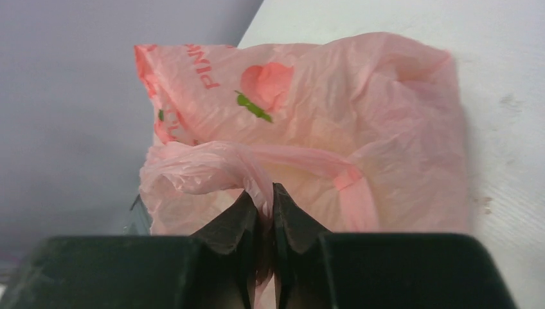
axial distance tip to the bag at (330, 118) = 8.6 cm
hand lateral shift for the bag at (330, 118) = 5.2 cm right
